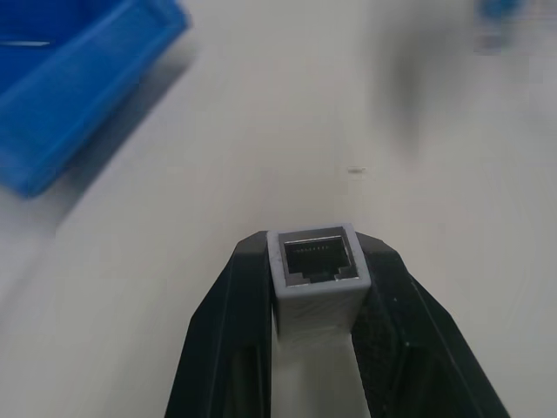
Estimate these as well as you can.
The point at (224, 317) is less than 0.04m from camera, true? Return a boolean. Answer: false
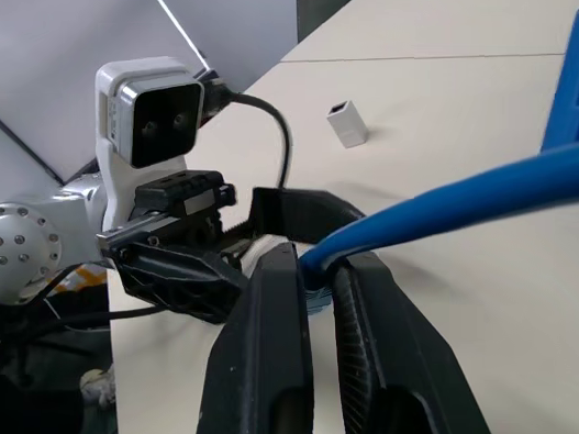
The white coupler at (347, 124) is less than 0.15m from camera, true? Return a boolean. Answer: false
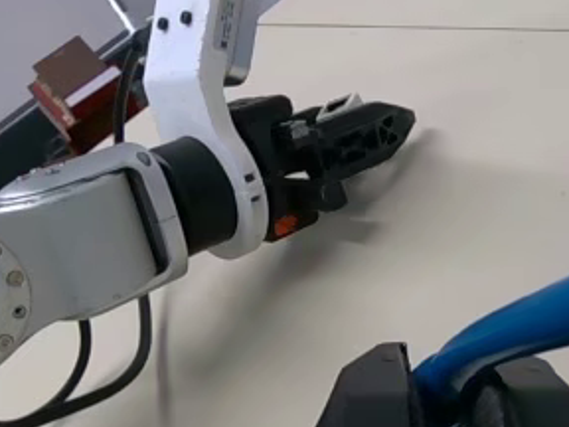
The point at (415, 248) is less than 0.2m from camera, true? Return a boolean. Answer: false
